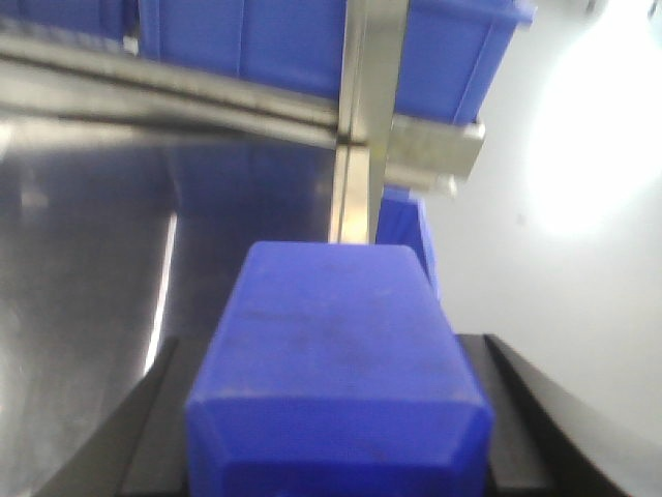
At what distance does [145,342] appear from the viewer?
0.378 meters

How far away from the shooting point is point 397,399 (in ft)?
0.222

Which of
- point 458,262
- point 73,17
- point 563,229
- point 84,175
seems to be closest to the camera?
point 84,175

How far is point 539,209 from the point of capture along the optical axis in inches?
71.29

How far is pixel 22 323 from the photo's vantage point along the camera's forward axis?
1.258 feet

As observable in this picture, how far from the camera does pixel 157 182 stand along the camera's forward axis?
0.542m

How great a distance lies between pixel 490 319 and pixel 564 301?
23.8 cm

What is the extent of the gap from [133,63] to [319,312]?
628 mm

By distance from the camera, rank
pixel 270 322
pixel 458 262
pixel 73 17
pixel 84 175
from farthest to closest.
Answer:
pixel 458 262
pixel 73 17
pixel 84 175
pixel 270 322

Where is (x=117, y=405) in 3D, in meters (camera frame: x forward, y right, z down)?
(0.336, -0.139, 0.114)

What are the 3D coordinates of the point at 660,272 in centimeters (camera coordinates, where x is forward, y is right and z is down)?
(157.3, 100.4, 12.8)

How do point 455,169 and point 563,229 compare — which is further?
point 563,229

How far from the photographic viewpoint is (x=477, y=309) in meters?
1.431

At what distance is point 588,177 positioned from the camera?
6.525 feet

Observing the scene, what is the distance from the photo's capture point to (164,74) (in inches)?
24.97

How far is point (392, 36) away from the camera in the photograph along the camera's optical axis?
548 mm

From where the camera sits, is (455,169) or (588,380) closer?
(455,169)

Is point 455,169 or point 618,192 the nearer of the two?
point 455,169

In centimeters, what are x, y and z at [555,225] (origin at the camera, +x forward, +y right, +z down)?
(174.4, 76.2, -1.9)

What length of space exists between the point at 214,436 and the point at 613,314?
5.247 feet

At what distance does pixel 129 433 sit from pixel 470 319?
139.7cm

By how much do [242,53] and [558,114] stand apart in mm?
2134

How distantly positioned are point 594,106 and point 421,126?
7.229 feet
